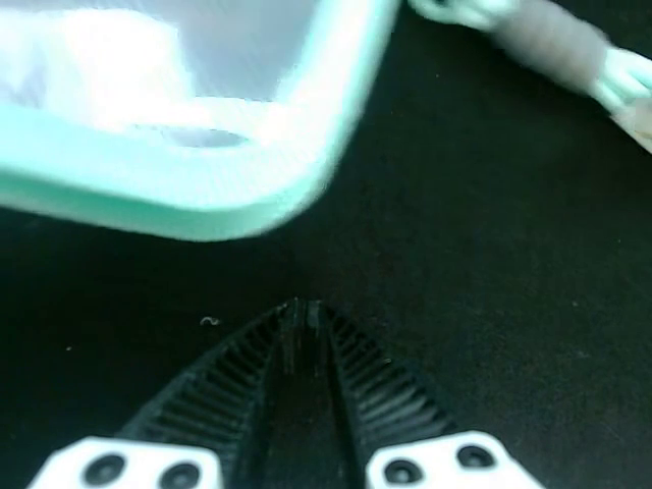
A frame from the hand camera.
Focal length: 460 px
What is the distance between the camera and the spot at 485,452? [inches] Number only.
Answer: 3.0
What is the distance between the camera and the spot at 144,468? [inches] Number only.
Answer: 2.8
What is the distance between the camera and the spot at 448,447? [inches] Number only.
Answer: 3.0
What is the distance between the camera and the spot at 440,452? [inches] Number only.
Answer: 3.0
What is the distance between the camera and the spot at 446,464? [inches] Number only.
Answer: 2.9
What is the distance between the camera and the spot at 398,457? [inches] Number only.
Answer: 2.9
